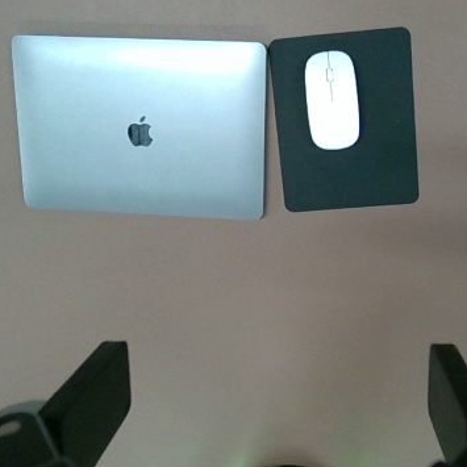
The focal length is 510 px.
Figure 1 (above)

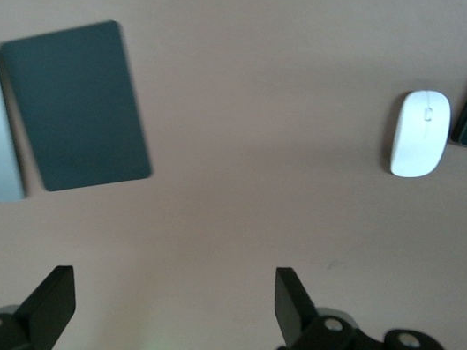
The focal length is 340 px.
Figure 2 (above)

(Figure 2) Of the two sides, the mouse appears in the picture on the right.
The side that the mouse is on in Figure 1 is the right.
